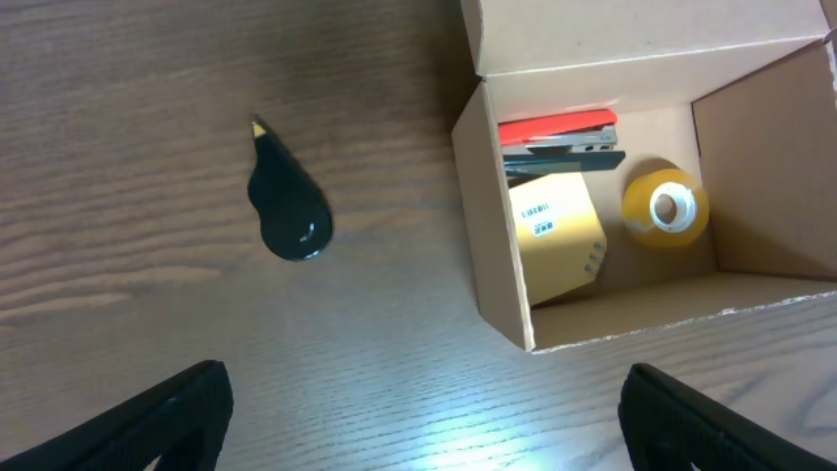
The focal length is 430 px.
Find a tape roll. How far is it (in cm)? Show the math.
Pixel: (663, 202)
Opposite edges: (623, 208), (708, 208)
Apparent size = 708 − 623 = 85 px
True size ≈ 5.9 cm
Depth = focal length × true size / apparent size = 430 × 5.9 / 85 = 29.8 cm
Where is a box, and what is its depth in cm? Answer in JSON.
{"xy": [710, 69], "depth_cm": 24.9}
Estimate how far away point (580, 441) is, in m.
0.31
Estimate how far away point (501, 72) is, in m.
0.21
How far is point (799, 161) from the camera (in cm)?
24.5
